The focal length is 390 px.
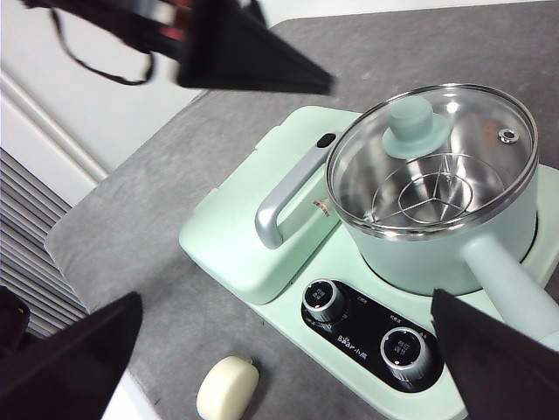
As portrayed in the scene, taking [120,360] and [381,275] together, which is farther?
[381,275]

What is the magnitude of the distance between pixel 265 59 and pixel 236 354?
0.320 meters

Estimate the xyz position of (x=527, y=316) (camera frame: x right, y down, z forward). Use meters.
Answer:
(0.136, 0.061, 0.224)

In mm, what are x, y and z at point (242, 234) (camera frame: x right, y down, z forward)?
(-47, 28, 417)

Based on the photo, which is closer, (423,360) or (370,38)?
(423,360)

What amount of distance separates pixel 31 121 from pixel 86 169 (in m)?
0.232

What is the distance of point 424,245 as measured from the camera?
270 millimetres

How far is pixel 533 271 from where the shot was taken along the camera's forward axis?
0.305 metres

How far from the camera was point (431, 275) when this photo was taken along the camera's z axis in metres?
0.296

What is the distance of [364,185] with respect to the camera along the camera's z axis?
1.140 feet

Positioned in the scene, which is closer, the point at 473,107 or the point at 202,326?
the point at 473,107

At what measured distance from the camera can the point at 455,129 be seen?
0.314m

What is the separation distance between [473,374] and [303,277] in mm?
294

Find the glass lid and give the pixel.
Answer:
(434,157)

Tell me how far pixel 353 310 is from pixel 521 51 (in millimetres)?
461

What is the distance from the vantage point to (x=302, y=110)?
1.729 feet

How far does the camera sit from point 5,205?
4.398 ft

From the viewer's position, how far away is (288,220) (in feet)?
1.269
